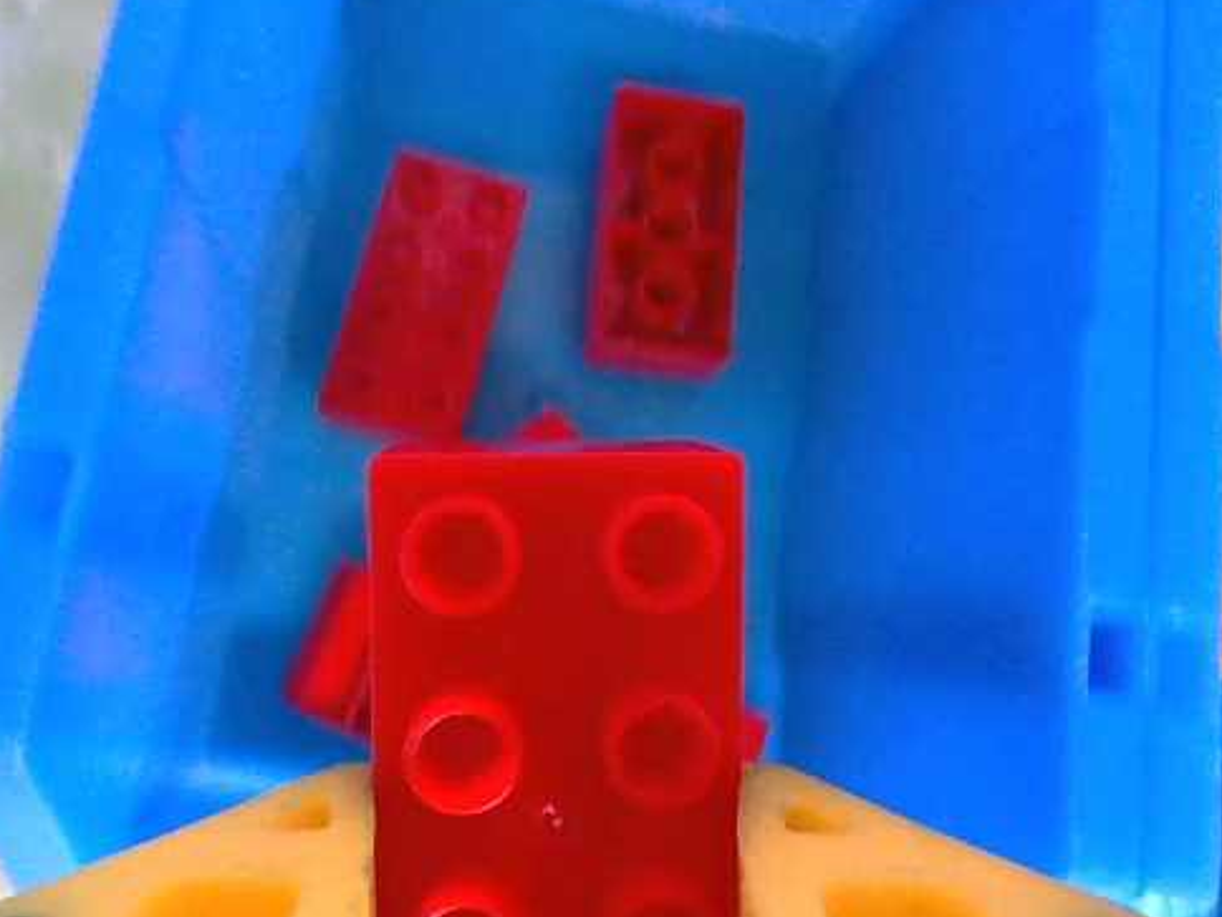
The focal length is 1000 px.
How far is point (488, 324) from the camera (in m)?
0.22
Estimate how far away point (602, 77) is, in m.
0.26
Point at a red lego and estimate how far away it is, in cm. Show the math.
Location: (556, 584)
Opposite edges: (377, 751), (738, 751)
Size in the image = 738 - 377 = 361 px
True size ~ 2.8 cm
Distance from the camera = focal length * true size / size in the image = 1000 * 2.8 / 361 = 7.8 cm
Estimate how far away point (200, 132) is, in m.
0.14
